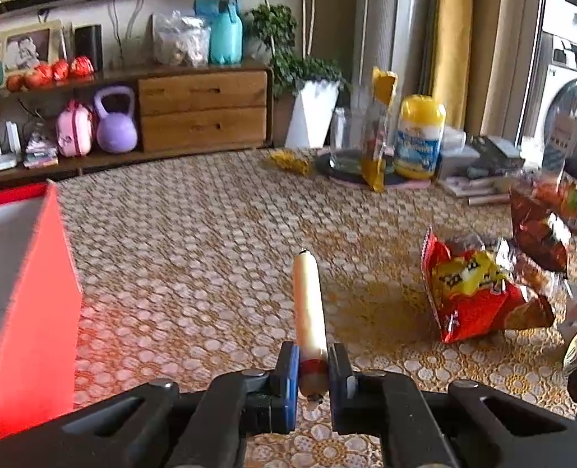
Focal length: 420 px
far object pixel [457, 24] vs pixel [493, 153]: Pixel [457, 24]
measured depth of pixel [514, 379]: 25.3 centimeters
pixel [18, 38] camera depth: 141.2 centimeters
